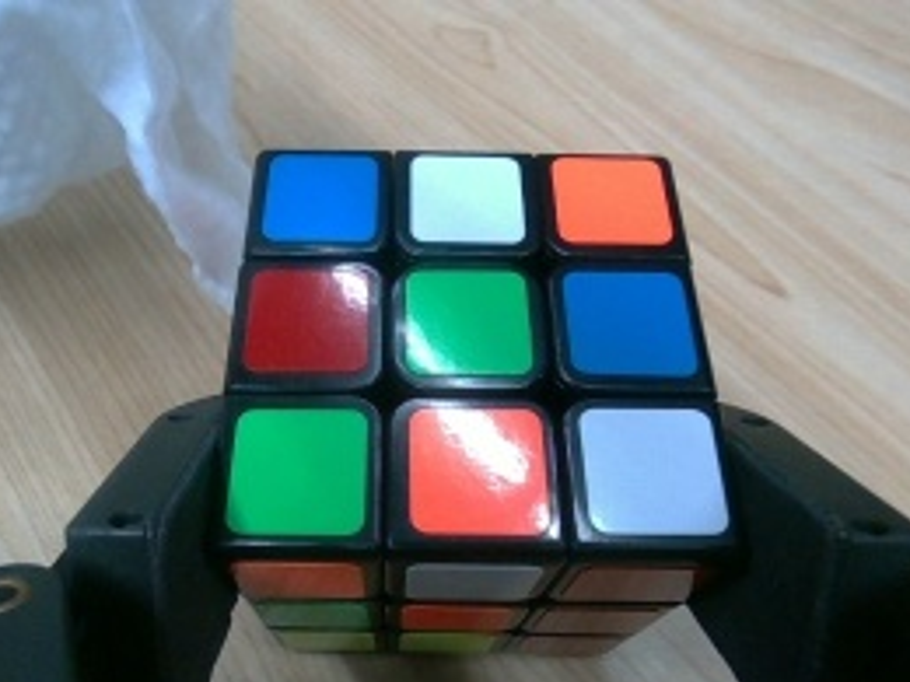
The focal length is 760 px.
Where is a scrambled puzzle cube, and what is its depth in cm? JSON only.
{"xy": [470, 323], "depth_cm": 7.9}
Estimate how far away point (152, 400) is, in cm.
15.1
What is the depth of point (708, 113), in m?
0.186
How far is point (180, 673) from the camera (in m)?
0.068
